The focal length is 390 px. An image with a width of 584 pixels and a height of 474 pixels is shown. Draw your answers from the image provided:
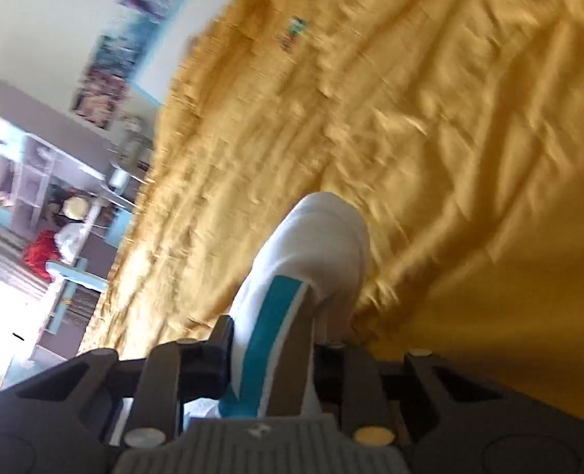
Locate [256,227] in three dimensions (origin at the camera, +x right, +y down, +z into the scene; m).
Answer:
(-0.039, -0.011, 0.422)

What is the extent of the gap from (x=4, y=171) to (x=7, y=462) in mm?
2942

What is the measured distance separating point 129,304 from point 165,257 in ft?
0.539

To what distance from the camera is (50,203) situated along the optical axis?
8.639 ft

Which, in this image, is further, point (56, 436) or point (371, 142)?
point (371, 142)

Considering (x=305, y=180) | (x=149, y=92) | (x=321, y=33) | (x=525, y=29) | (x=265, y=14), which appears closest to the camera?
(x=525, y=29)

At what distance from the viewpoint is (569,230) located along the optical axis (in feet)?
0.398

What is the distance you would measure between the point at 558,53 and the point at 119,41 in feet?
6.986

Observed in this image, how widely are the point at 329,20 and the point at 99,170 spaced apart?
198.8 centimetres

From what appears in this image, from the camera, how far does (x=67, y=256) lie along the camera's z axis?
2.329 m

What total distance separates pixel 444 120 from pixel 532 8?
110 mm

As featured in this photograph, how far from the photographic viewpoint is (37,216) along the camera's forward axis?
2572 mm

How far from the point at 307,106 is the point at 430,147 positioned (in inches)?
11.05

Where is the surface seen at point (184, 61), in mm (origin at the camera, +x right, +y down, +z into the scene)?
(-466, -780, 1559)

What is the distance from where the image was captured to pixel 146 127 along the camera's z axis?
2.157 meters

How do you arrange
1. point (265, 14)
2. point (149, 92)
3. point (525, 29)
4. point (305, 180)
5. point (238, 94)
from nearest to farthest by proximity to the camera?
point (525, 29), point (305, 180), point (238, 94), point (265, 14), point (149, 92)

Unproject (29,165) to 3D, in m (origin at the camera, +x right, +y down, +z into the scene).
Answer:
(-1.741, -0.479, 2.143)

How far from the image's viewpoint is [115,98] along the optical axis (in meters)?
2.011

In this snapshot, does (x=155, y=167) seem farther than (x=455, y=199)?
Yes

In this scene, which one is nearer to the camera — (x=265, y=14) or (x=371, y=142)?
(x=371, y=142)

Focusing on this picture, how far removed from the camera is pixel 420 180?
23.0 centimetres

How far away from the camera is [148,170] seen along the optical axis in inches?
77.48

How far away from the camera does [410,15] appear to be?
1.194 ft
